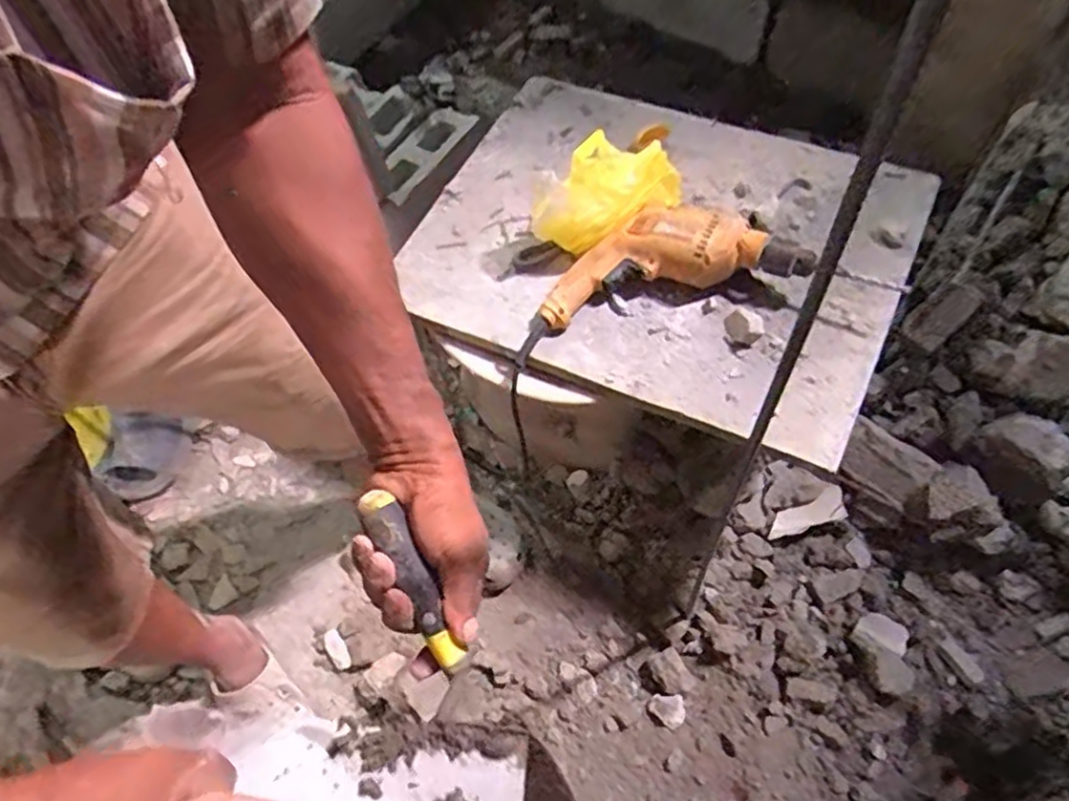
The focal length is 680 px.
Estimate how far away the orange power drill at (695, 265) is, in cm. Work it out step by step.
Edges: (537, 316), (813, 252)
True span ≈ 34.2 cm
Span in pixels = sqrt((813 - 537)^2 + (316 - 252)^2) = 283 px
Depth = focal length * true span / span in pixels = 680 * 34.2 / 283 = 82.2 cm
